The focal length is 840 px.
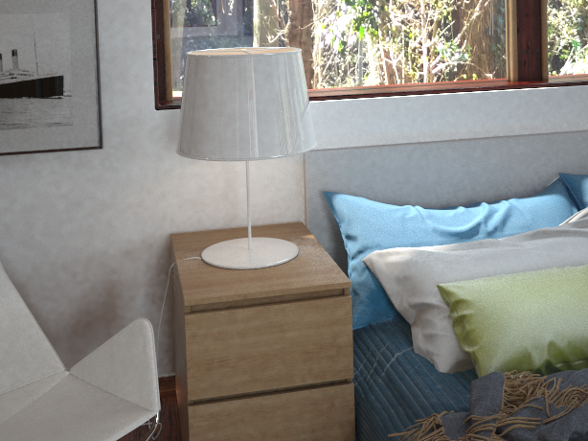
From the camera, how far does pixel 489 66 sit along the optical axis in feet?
9.82

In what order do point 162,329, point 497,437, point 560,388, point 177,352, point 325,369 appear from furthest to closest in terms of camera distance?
point 162,329 → point 177,352 → point 325,369 → point 560,388 → point 497,437

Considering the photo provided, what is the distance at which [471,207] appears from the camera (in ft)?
9.12

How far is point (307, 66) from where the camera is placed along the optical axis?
2858 mm

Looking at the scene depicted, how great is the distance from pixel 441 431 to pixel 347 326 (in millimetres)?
406

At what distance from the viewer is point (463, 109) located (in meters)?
2.86

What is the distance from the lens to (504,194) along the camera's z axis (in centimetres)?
293

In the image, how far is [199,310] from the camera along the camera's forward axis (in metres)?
2.20

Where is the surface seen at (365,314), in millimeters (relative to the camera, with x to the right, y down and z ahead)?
(207, 262, 2519)

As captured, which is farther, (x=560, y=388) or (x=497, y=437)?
(x=560, y=388)

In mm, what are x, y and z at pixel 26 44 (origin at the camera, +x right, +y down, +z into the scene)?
(-806, -521, 2489)

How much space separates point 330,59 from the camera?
2869mm

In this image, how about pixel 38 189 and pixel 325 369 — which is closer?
pixel 325 369

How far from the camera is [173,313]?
276cm

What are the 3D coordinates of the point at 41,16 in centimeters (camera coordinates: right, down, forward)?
(-76, -60, 247)

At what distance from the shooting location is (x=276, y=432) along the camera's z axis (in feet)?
7.53

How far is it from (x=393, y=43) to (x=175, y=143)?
0.84 metres

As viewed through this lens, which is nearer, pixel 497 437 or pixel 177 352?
pixel 497 437

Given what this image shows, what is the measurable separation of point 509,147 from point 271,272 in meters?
1.05

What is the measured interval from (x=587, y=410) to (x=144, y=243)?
58.1 inches

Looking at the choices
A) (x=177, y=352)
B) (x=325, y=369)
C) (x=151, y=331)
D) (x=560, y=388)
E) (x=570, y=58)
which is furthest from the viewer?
(x=570, y=58)

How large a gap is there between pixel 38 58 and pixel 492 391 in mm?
1579

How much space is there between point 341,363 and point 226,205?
2.38 feet
